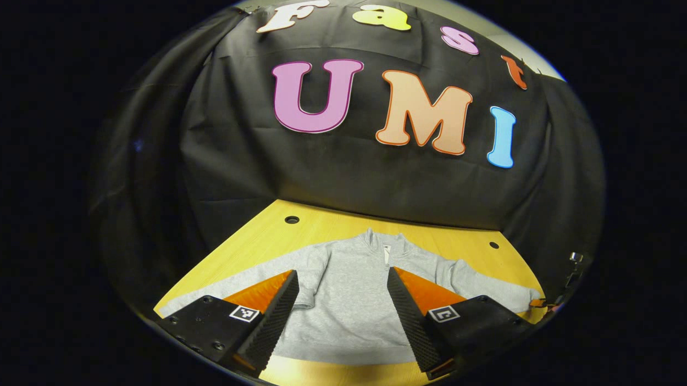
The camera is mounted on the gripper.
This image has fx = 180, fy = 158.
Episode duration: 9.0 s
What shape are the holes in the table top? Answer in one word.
Round
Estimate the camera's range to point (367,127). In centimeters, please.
Approximately 51.6 cm.
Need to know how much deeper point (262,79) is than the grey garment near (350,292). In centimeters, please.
Estimated 13.1 cm.
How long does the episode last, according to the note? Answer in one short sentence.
The episode lasts 9.0 s.
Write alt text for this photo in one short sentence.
A two-fingered gripper reaches over a grey long-sleeved top on a yellow table, with colourful letters on a black cloth behind.
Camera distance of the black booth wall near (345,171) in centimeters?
Somewhere near 59.7 cm.
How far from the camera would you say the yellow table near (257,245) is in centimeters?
Looks like 42.5 cm.
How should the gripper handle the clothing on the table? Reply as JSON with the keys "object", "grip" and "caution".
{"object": "grey long-sleeved top", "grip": "pinch a fold of the fabric gently between the two fingers", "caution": "lift slowly so the fabric does not bunch up or snag"}
